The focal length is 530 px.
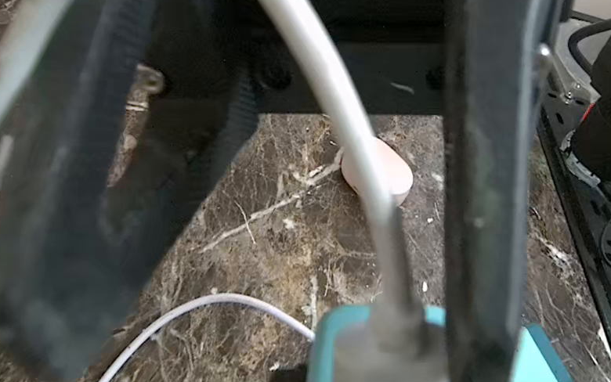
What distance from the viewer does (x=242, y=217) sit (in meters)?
0.386

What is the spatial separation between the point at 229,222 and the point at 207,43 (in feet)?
0.927

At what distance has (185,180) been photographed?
9.3cm

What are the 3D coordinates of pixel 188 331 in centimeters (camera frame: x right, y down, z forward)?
(-6.4, 7.2, 33.4)

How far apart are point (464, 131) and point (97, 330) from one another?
0.048 metres

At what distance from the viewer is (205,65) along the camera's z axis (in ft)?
0.350

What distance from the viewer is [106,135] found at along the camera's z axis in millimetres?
69

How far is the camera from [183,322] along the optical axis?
335 millimetres

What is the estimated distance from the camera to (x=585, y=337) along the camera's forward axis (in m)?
0.383

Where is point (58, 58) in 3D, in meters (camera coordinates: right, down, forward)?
(-0.029, -0.015, 0.067)

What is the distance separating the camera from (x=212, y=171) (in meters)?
0.104

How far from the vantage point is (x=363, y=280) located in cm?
37.4

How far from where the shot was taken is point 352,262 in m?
0.382

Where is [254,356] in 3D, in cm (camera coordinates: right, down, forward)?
(-2.6, 8.6, 33.1)
